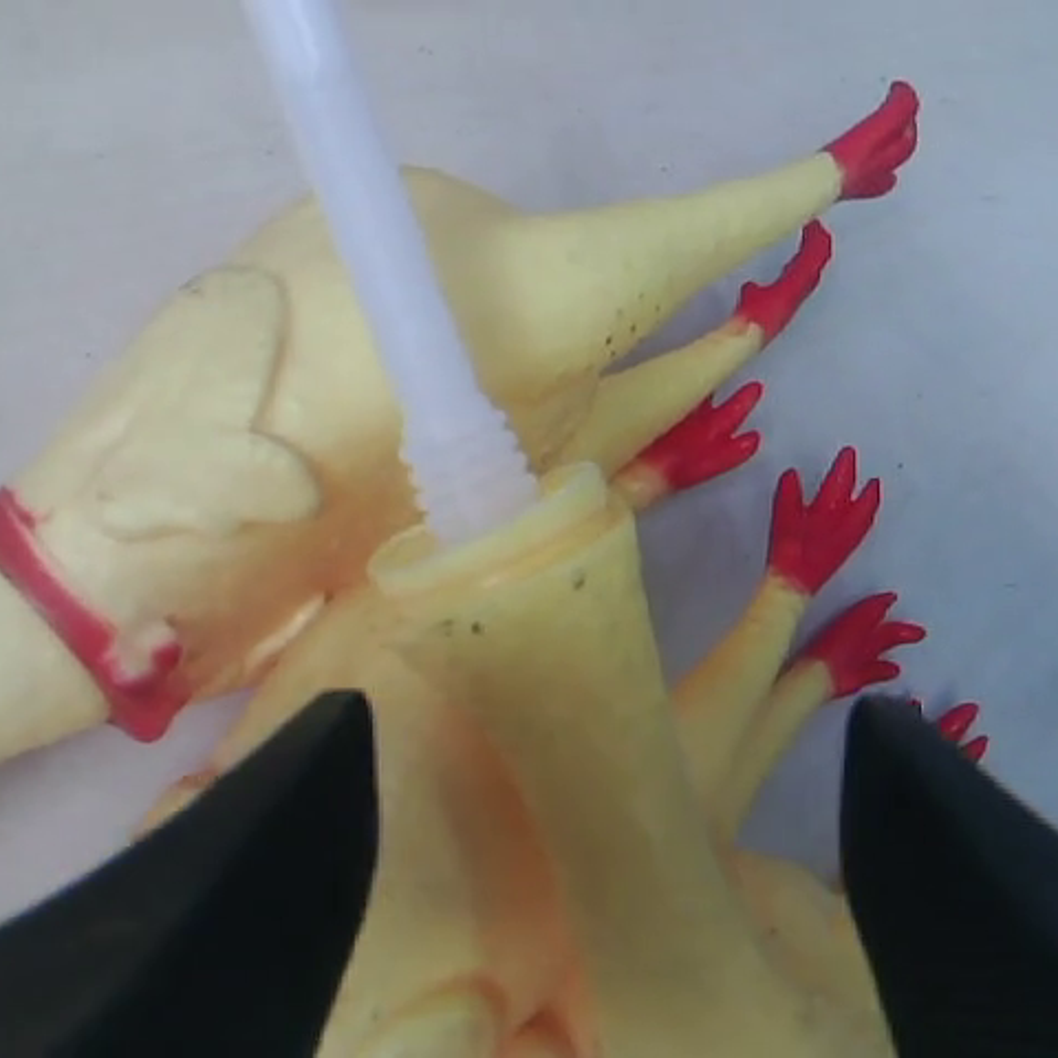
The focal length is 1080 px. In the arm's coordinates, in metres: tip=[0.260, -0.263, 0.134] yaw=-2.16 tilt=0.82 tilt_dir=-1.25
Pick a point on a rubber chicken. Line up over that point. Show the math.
Rubber chicken: at (221, 486)
Where the gripper would land: (382, 765)
Gap right in the image ≈ -0.030 m
Gap up in the image ≈ 0.041 m
Image right, in the arm's axes = (cos(yaw), sin(yaw)) = (cos(-2.16), sin(-2.16)) = (-0.556, -0.831)
Image up, in the arm's axes = (-sin(yaw), cos(yaw)) = (0.831, -0.556)
Move = gap right * image right + gap up * image up = -0.030 * (-0.556, -0.831) + 0.041 * (0.831, -0.556) = (0.051, 0.002) m
New position = tip + move = (0.260, -0.263) + (0.051, 0.002) = (0.311, -0.261) m
Length of the move = sqrt(0.051^2 + 0.002^2) = 0.051 m
Lined up to begin with (within 0.02 m)? 0.051 >= 0.02, so no
